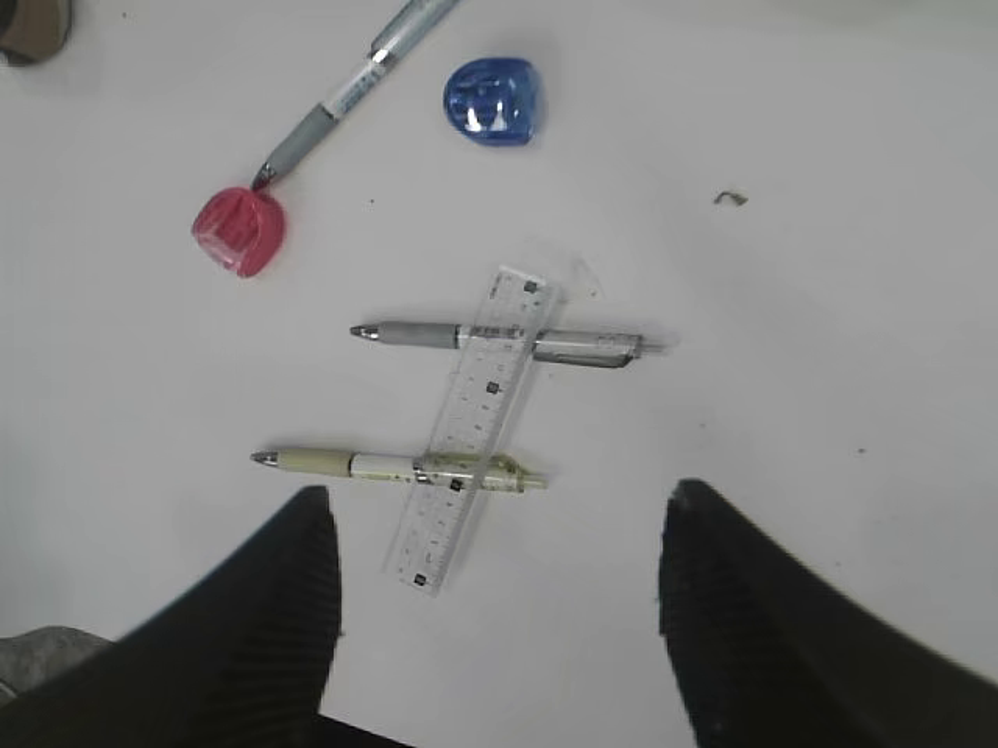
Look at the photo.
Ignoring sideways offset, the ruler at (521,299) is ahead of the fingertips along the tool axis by 22 centimeters.
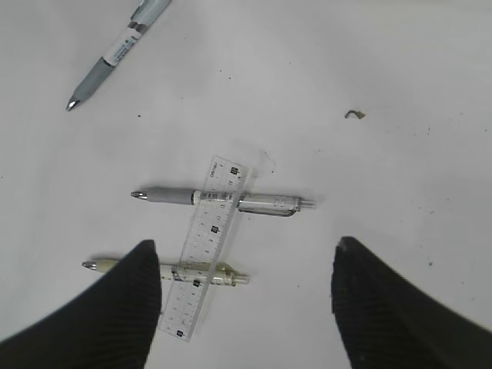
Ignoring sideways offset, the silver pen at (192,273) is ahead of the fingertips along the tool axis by 15 centimeters.
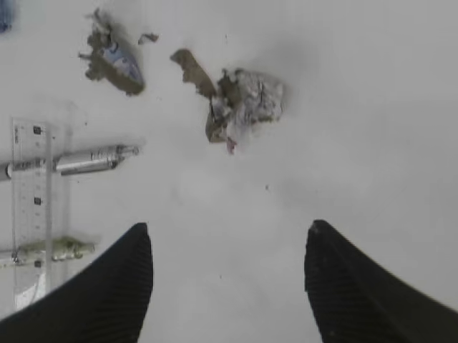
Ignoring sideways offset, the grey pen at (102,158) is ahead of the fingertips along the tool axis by 12 centimeters.
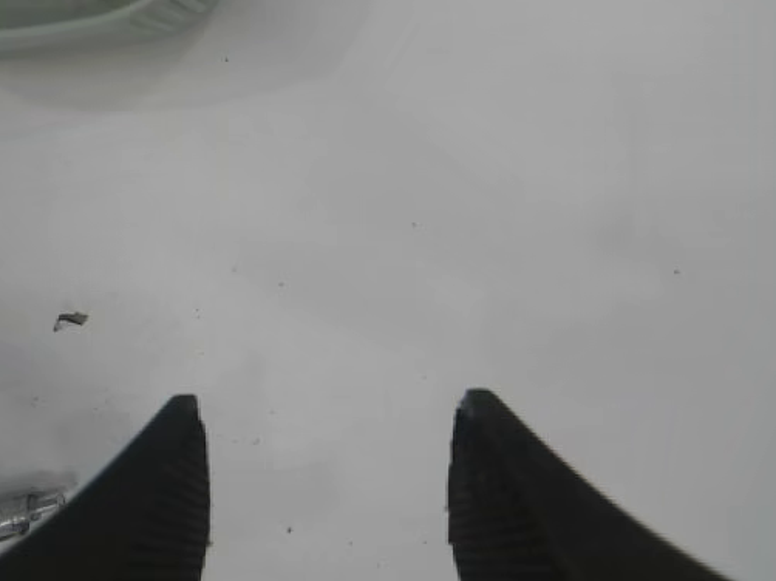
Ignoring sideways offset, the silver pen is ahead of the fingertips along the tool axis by 13 centimeters.
